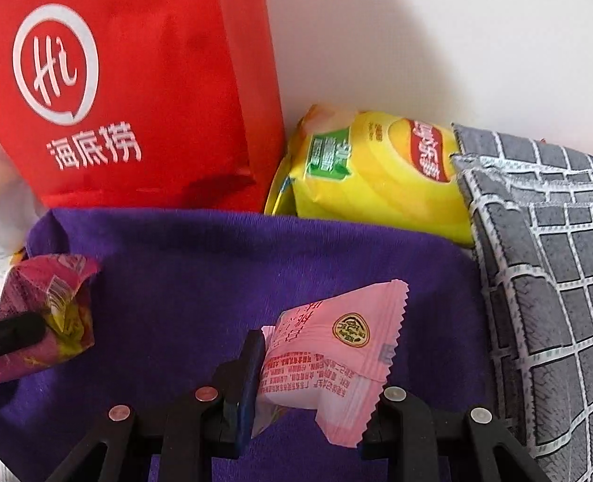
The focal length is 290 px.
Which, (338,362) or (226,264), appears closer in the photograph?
(338,362)

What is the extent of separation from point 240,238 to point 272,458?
0.415 ft

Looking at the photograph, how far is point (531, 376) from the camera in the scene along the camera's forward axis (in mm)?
84

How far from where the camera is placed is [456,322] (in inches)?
4.88

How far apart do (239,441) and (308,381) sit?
0.026 meters

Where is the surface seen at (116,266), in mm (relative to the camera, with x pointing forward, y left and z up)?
(190, 137, -16)

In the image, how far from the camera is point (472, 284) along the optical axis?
0.445 ft

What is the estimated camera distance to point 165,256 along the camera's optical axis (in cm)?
19.0

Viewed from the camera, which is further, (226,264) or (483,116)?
(483,116)

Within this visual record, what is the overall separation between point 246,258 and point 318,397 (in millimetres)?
119

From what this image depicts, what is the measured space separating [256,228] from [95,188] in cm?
13.1

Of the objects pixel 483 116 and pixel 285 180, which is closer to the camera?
pixel 285 180

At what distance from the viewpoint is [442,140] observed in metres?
0.195

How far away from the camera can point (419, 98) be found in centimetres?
22.3

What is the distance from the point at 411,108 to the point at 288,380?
9.75 inches

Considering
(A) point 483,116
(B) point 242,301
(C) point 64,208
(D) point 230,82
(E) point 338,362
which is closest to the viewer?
(E) point 338,362

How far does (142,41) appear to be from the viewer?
0.094m

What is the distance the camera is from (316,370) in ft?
0.250

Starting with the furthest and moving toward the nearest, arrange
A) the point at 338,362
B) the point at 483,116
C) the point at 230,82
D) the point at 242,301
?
the point at 483,116, the point at 242,301, the point at 230,82, the point at 338,362

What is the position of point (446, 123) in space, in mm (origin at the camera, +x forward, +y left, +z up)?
(234, -142, 116)

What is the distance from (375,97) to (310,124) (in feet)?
0.247

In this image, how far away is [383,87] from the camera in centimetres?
22.1

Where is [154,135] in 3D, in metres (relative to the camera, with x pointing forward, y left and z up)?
(0.138, 0.077, 0.059)
